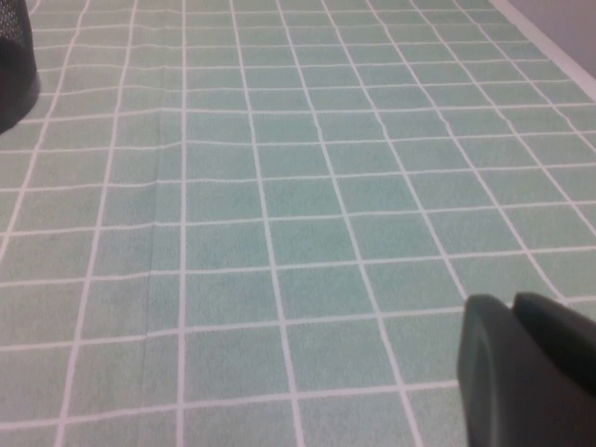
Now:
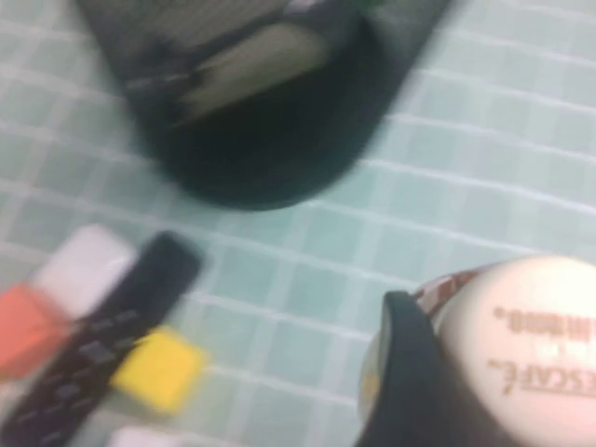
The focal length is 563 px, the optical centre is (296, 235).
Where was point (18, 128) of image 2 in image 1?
out of view
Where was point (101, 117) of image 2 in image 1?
out of view
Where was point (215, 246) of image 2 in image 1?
out of view
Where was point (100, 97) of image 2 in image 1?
out of view
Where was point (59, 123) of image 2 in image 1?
out of view
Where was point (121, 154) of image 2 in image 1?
out of view
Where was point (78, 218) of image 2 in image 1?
out of view
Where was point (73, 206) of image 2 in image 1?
out of view
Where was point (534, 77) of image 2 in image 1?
out of view
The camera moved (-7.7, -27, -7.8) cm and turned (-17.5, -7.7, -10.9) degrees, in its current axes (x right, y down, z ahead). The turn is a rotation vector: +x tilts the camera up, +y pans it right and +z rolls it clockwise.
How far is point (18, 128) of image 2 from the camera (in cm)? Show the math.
In image 1: out of view, so can't triangulate
Estimated depth ≈ 47.6 cm
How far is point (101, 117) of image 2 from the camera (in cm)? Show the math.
In image 1: out of view, so can't triangulate
Estimated depth ≈ 48.5 cm
